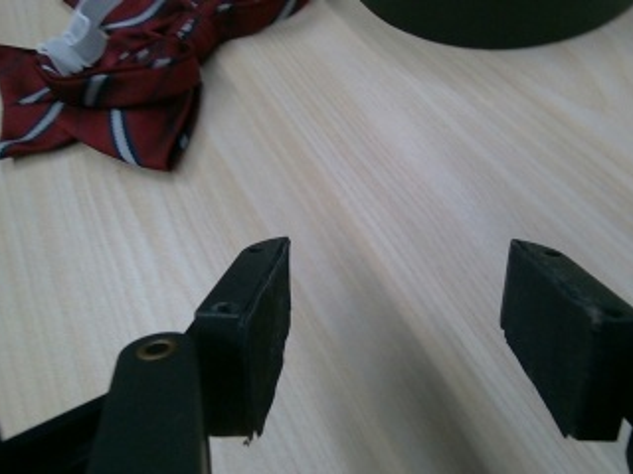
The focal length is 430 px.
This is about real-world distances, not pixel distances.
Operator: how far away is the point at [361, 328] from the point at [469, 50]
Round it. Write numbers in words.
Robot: five inches
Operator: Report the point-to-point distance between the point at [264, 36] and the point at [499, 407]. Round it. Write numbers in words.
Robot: seven inches
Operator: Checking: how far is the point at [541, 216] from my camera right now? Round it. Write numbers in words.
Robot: five inches
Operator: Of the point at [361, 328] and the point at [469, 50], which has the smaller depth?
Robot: the point at [361, 328]
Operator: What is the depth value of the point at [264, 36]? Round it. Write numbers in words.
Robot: eight inches
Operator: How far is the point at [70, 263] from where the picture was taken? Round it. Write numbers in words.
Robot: seven inches
